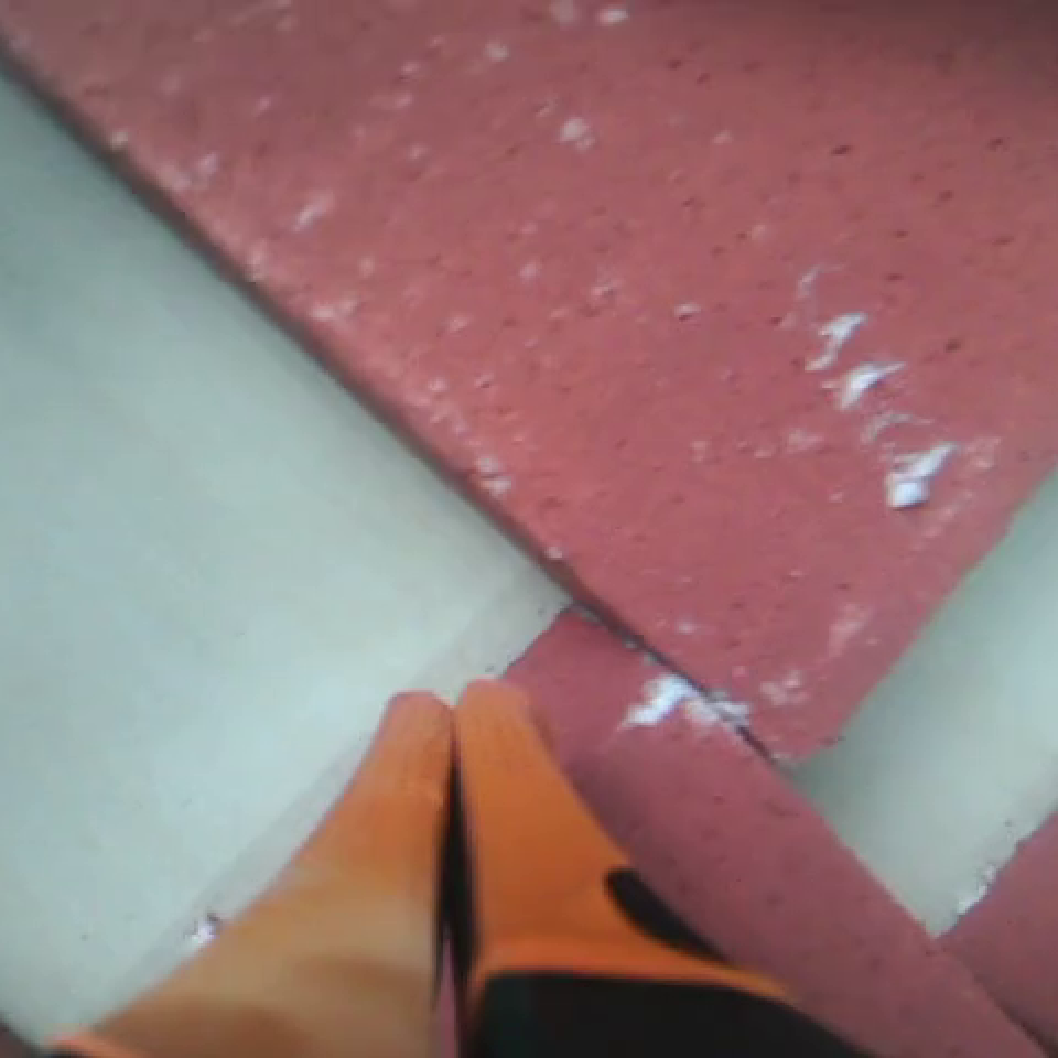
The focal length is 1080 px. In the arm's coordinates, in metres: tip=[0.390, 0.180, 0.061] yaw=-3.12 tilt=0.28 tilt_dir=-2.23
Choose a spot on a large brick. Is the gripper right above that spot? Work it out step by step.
Large brick: pixel (710, 265)
Spot straight below the gripper: (377, 600)
Error right in the picture ≈ 0.040 m
Error up in the picture ≈ 0.058 m
Picture right, in the arm's axes = (cos(yaw), sin(yaw)) = (cos(-3.12), sin(-3.12)) = (-1.000, -0.022)
Picture up, in the arm's axes = (-sin(yaw), cos(yaw)) = (0.022, -1.000)
Move = error right × picture right + error up × picture up = 0.040 × (-1.000, -0.022) + 0.058 × (0.022, -1.000) = (-0.039, -0.059) m
Target = tip + move = (0.390, 0.180) + (-0.039, -0.059) = (0.351, 0.121) m
Distance to move = √((-0.039)² + (-0.059)²) = 0.071 m
Lined up (within 0.02 m)? 0.071 ≥ 0.02, so no
